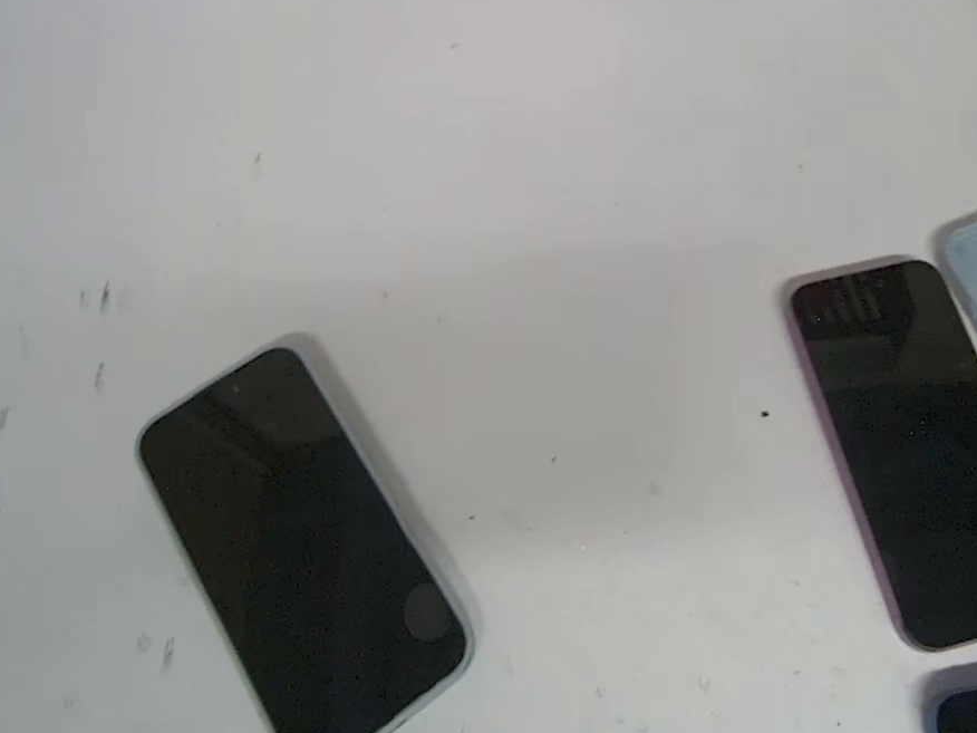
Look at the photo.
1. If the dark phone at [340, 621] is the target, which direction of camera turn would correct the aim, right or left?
left
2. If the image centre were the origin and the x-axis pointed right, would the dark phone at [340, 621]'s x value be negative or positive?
negative
